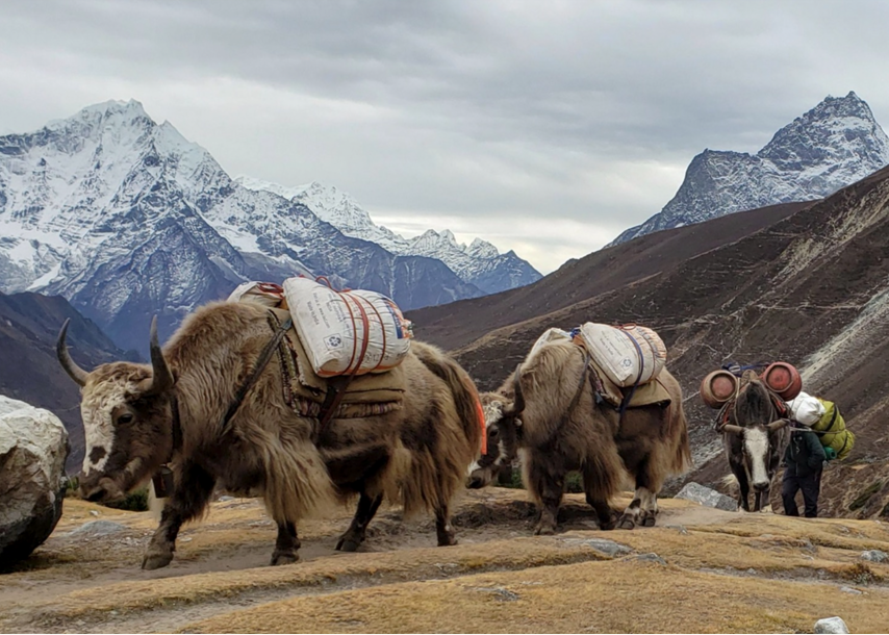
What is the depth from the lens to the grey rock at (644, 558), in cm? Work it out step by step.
Edge pixels: (622, 556), (667, 562)
Real span parallel to the image plane ≈ 34.0 cm
Span in pixels = √((667 - 622)² + (562 - 556)²) = 45 px
Focal length ≈ 970 px
Distance = focal length × real span / span in pixels = 970 × 34.0 / 45 = 732.9 cm
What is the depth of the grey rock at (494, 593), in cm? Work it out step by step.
Edge pixels: (474, 589), (519, 598)
Real span parallel to the image plane ≈ 27.8 cm
Span in pixels = √((519 - 474)² + (598 - 589)²) = 46 px
Distance = focal length × real span / span in pixels = 970 × 27.8 / 46 = 586.2 cm
